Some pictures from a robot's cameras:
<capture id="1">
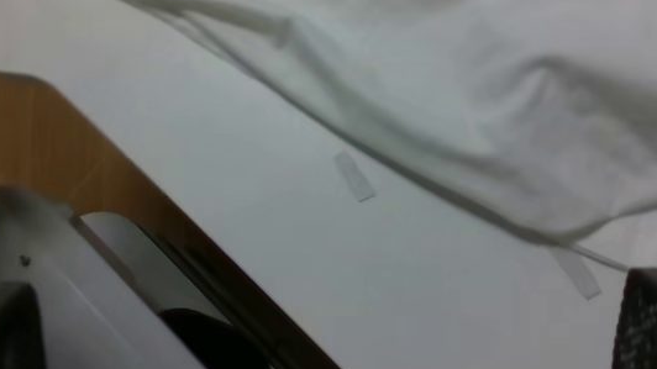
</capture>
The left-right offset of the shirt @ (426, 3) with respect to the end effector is 6.7 centimetres to the right.
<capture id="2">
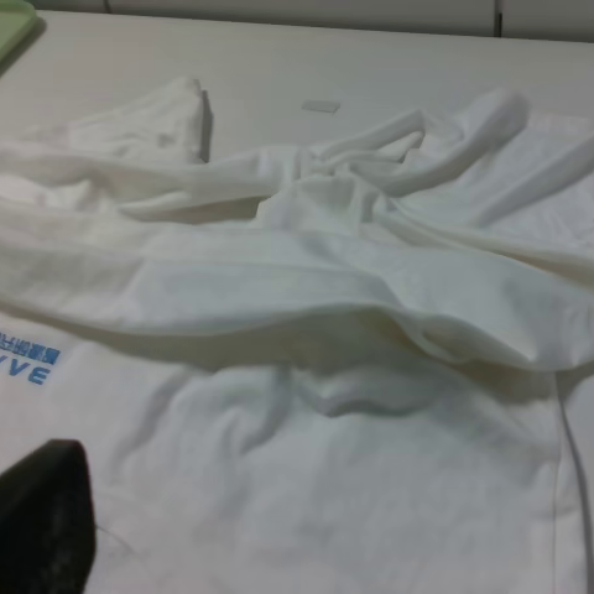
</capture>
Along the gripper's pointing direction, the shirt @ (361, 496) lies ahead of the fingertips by 21.9 centimetres.
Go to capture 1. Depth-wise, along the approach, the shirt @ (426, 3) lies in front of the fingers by 31.4 centimetres.
